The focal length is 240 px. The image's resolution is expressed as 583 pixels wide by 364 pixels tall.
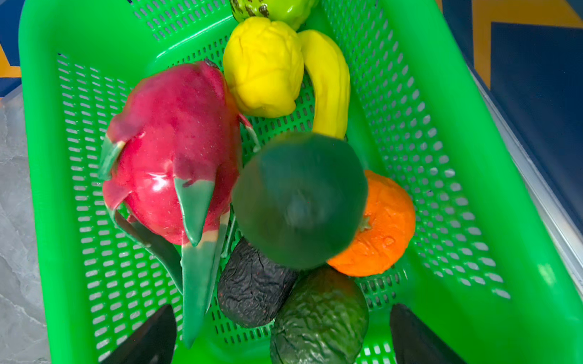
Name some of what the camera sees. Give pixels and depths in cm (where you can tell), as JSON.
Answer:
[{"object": "blurred dark green fruit", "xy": [300, 198]}, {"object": "dragon fruit", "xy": [173, 150], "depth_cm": 13.9}]

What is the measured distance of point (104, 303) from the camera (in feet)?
0.524

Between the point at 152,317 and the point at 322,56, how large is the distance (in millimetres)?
192

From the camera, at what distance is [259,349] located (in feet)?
0.695

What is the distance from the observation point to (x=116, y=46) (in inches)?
8.89

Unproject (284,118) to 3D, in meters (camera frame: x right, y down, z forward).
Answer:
(-0.007, -0.056, 0.226)

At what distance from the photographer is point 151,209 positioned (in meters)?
0.149

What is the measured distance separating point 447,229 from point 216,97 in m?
0.161

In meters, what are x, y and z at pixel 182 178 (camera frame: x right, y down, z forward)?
(-0.064, -0.002, 0.138)

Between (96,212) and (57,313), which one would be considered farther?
(96,212)

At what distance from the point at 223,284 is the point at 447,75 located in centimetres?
17.8

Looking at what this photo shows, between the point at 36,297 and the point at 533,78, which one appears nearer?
the point at 533,78

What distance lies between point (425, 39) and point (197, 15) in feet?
0.733

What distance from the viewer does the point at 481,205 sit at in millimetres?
117

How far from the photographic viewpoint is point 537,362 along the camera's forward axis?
0.106 metres

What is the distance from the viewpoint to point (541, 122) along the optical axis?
0.685 ft

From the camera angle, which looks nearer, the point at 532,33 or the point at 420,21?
the point at 420,21

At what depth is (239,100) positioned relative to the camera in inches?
7.15
